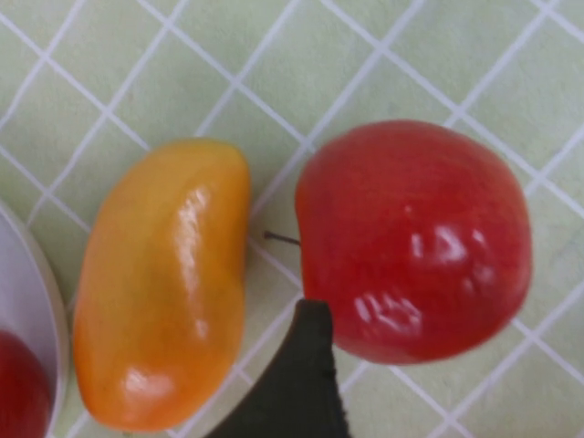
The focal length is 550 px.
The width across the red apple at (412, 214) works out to 70 millimetres.
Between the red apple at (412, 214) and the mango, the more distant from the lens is the mango.
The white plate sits 257 millimetres from the camera.
